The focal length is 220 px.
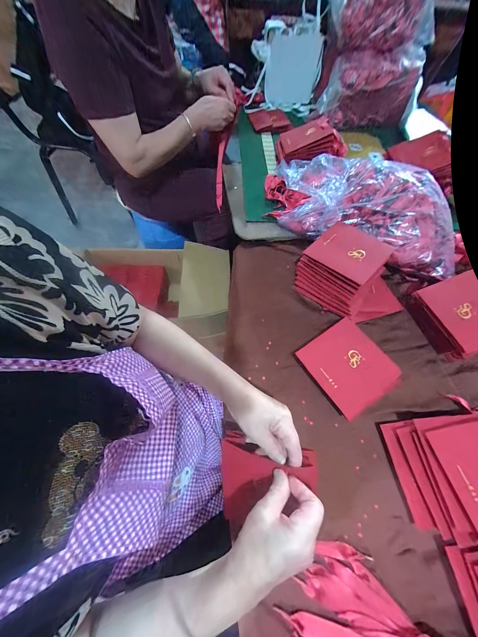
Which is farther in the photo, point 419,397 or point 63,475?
point 419,397

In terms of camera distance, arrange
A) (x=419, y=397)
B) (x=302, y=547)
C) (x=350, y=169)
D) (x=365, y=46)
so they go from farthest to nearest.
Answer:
(x=365, y=46) > (x=350, y=169) > (x=419, y=397) > (x=302, y=547)

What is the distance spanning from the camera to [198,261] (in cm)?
91.7

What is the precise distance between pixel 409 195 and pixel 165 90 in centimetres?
71.5

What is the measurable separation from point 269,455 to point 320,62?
128.0cm

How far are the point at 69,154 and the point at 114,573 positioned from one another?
5.897ft

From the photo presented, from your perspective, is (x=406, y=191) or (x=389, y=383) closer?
(x=389, y=383)

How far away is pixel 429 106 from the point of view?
48.73 inches

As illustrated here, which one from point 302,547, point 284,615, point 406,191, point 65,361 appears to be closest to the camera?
point 65,361

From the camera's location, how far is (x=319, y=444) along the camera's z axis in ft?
1.247

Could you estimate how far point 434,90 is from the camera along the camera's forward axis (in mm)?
1173

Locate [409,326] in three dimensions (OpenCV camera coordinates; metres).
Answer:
(0.369, 0.017, 0.470)

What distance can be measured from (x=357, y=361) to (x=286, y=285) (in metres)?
0.219

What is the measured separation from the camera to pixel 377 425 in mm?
392

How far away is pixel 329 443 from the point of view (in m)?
0.381

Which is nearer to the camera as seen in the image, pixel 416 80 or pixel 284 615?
pixel 284 615

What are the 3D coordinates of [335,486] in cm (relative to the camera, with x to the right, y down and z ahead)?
(15.9, 27.5, 35.6)

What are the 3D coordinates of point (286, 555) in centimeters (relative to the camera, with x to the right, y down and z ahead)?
(4.7, 23.5, 21.6)

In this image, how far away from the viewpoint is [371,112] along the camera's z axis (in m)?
0.792

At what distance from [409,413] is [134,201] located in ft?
3.389

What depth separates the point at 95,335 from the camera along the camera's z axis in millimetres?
238

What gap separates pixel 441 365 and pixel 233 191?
2.175 ft

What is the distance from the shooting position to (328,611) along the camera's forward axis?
0.290 meters
